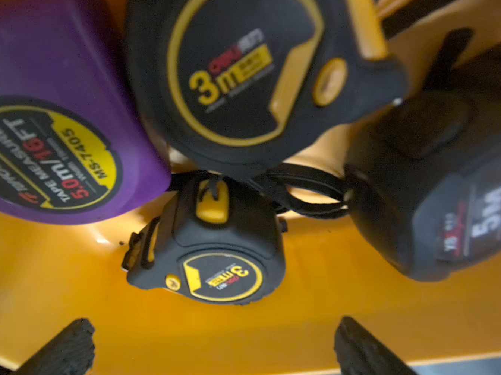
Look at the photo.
(1) What's the planar correction from the current tool axis to the yellow-black tape measure @ x=261, y=61? Answer in cm. Write numbers in words.
Solution: right by one centimetre, then up by nine centimetres
